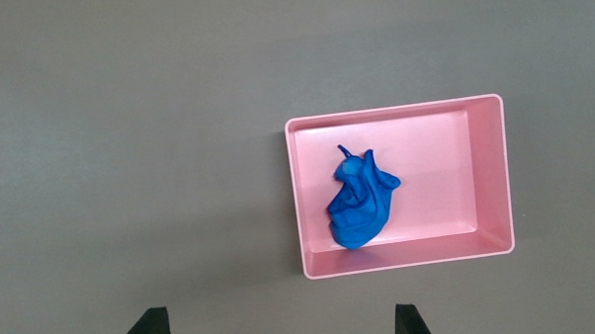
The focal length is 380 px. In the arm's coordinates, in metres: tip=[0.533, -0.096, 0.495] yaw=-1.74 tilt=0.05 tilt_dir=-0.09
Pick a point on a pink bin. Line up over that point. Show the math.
Pink bin: at (298, 212)
Going straight down, the gripper lands at: (300, 192)
Error right in the image ≈ -0.002 m
Error up in the image ≈ -0.024 m
Image right, in the arm's axes = (cos(yaw), sin(yaw)) = (cos(-1.74), sin(-1.74)) = (-0.168, -0.986)
Image up, in the arm's axes = (-sin(yaw), cos(yaw)) = (0.986, -0.168)
Move = error right * image right + error up * image up = -0.002 * (-0.168, -0.986) + (-0.024) * (0.986, -0.168) = (-0.023, 0.006) m
New position = tip + move = (0.533, -0.096) + (-0.023, 0.006) = (0.510, -0.090) m
Length of the move = sqrt((-0.023)^2 + 0.006^2) = 0.024 m
Lined up already (within 0.02 m)? 0.024 >= 0.02, so no
